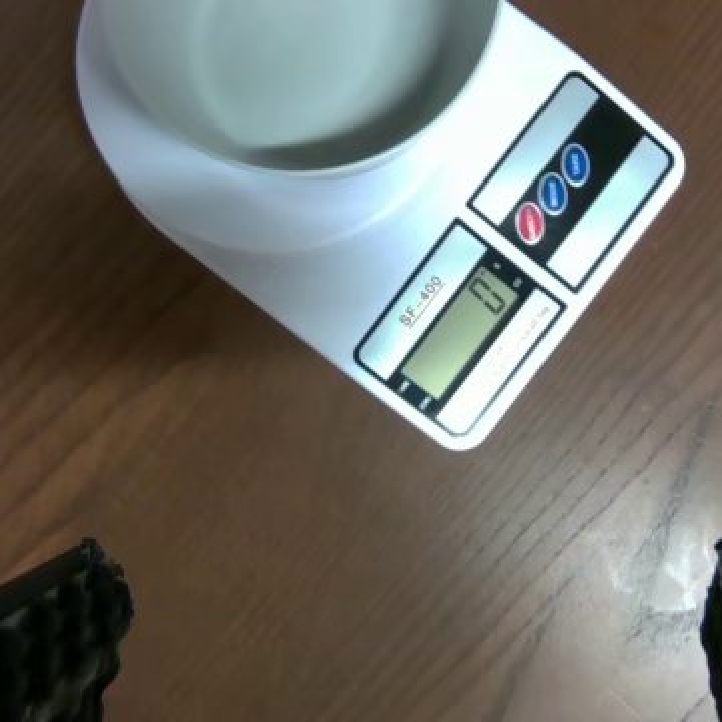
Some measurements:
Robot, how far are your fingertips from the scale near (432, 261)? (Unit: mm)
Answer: The Euclidean distance from the gripper fingertips to the scale near (432, 261) is 171 mm.
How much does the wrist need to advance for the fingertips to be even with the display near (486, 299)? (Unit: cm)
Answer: The axial distance from the jaws to the display near (486, 299) is 16.7 cm.
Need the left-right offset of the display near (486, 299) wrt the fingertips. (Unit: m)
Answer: I need to move sideways to line up with the display near (486, 299), and the move is 0.025 m to the right.
